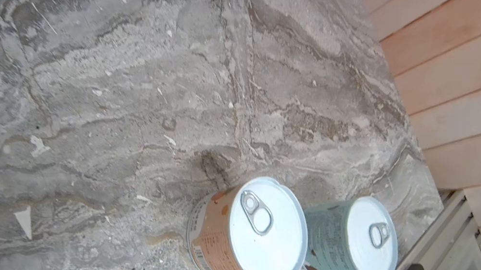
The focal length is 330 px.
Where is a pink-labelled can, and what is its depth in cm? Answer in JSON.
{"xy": [245, 228], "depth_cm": 22.9}
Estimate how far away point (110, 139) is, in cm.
25.4
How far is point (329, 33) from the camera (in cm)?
44.5
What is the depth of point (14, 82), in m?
0.226
